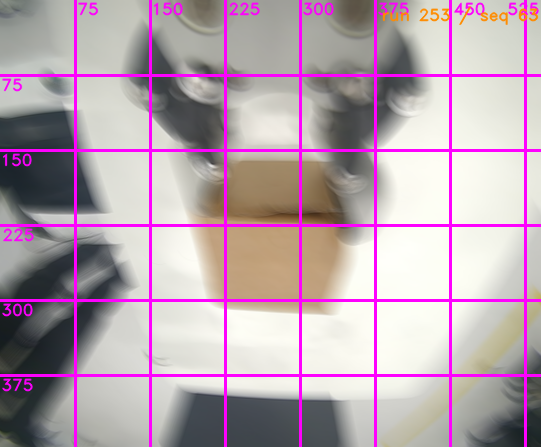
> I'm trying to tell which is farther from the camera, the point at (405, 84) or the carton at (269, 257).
the carton at (269, 257)
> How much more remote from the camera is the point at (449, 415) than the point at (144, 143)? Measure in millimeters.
1927 mm
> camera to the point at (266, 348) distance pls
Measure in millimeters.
386 mm
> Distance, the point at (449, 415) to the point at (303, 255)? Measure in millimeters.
3722 mm
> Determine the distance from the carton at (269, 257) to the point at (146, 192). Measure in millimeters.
213 mm
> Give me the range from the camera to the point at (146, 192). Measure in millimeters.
246 mm
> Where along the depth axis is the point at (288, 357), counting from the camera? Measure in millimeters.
399 mm
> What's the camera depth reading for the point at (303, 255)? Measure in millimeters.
111 mm
